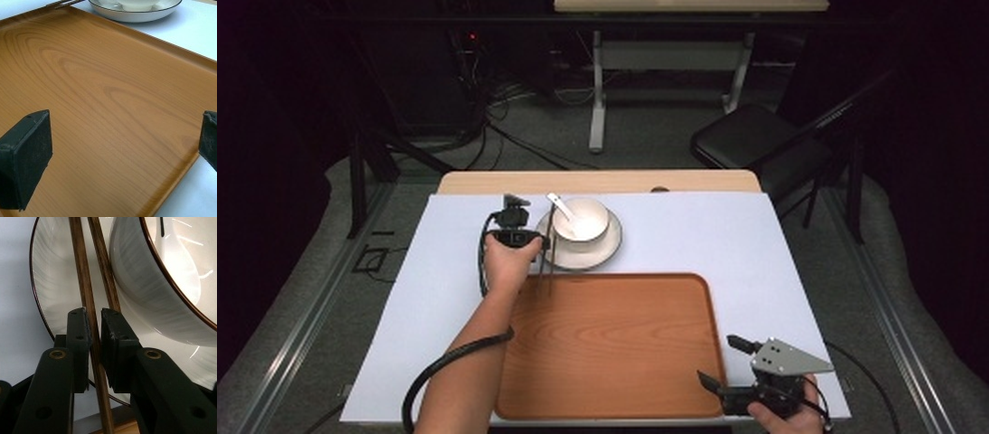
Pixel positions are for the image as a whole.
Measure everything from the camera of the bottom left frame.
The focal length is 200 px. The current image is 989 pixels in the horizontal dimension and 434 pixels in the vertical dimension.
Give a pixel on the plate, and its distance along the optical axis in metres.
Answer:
(56, 285), 0.125 metres

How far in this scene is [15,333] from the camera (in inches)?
4.58

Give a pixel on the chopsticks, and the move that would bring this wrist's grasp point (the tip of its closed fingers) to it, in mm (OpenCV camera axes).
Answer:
[83,275], offset (-7, -29, -7)

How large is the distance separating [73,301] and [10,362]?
0.056 metres

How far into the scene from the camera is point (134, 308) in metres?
0.113

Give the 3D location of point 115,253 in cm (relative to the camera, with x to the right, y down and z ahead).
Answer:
(0.3, -3.8, 10.6)

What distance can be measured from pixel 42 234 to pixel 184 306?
3.50 inches

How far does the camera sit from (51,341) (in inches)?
4.96

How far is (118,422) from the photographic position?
12.4 centimetres

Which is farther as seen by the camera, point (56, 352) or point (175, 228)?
point (175, 228)

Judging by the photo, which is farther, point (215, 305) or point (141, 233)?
point (215, 305)

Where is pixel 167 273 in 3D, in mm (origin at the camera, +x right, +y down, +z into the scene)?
(23, -20, 81)

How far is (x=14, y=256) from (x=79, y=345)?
0.306 feet

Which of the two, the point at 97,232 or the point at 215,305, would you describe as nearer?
the point at 97,232

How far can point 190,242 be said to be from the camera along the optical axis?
0.486 ft

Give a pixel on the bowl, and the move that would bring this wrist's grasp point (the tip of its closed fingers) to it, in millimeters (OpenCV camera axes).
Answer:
(160,285), offset (27, -19, -27)

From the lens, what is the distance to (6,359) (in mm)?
111

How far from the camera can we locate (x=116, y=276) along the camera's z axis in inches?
4.15

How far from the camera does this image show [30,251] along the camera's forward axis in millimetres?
101

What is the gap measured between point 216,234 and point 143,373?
0.129 meters
